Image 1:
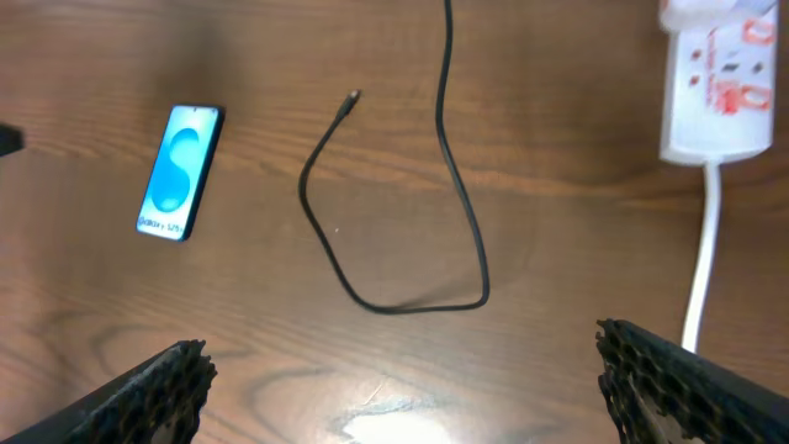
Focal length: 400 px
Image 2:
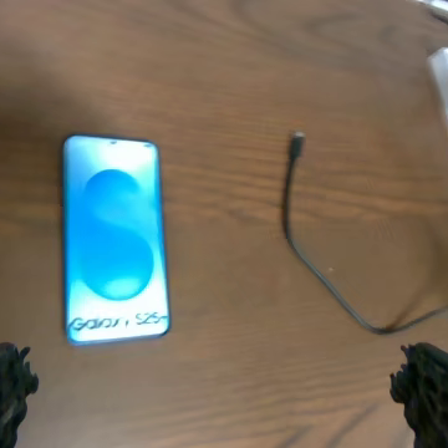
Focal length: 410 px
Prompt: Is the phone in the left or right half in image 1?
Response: Left.

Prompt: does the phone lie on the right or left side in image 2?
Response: Left.

